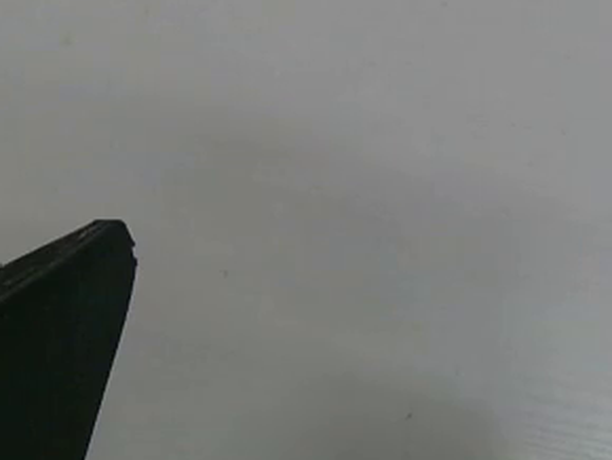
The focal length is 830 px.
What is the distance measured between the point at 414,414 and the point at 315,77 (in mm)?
108

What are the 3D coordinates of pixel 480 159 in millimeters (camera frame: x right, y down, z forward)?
(52, -21, 240)

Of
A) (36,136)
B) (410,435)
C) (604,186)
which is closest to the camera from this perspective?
(410,435)

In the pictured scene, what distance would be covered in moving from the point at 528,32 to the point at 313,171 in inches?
3.39

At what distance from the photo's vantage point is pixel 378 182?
0.240 meters

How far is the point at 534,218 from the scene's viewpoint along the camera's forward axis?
230mm

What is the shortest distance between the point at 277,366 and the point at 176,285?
3.6 centimetres

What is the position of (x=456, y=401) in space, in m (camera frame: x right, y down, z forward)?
(0.038, 0.043, 0.211)

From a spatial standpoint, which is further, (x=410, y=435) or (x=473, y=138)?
(x=473, y=138)

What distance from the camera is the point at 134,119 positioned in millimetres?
256

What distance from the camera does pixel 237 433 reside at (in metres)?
0.212

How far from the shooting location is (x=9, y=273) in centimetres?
12.2

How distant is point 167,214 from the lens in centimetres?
24.1

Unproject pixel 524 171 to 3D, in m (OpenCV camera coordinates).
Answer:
(0.064, -0.017, 0.237)

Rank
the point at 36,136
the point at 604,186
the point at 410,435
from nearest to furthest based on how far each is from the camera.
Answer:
the point at 410,435 → the point at 604,186 → the point at 36,136

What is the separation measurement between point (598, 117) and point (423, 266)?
7.4cm

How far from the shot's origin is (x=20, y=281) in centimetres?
11.7

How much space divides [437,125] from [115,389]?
116 millimetres

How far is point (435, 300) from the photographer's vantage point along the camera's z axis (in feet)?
0.731

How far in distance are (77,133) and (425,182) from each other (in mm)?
105

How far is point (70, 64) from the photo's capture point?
267 mm

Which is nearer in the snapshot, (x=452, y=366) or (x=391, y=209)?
(x=452, y=366)
